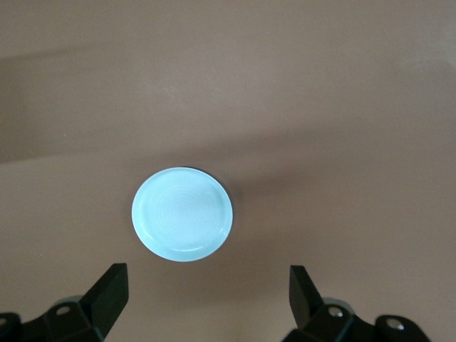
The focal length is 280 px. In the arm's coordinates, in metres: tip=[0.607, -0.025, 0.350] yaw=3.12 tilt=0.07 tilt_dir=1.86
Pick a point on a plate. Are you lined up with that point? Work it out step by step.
Plate: at (182, 214)
Spot straight below the gripper: (217, 169)
Error right in the image ≈ -0.068 m
Error up in the image ≈ -0.086 m
Image right, in the arm's axes = (cos(yaw), sin(yaw)) = (cos(3.12), sin(3.12)) = (-1.000, 0.022)
Image up, in the arm's axes = (-sin(yaw), cos(yaw)) = (-0.022, -1.000)
Move = error right · image right + error up · image up = -0.068 · (-1.000, 0.022) + (-0.086) · (-0.022, -1.000) = (0.070, 0.085) m
Target = tip + move = (0.607, -0.025) + (0.070, 0.085) = (0.677, 0.060) m
Distance to move = √(0.070² + 0.085²) = 0.110 m
Lined up (within 0.02 m)? 0.110 ≥ 0.02, so no
